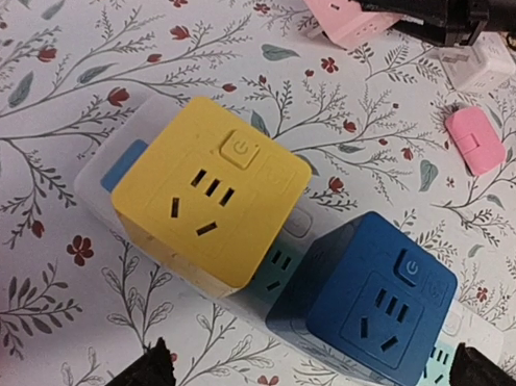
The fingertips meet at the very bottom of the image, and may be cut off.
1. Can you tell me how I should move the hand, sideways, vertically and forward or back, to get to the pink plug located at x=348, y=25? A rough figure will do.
Head 3 cm to the right, 9 cm up and 21 cm forward.
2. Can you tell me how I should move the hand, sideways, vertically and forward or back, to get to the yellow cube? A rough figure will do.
Head 4 cm to the left, 3 cm up and 5 cm forward.
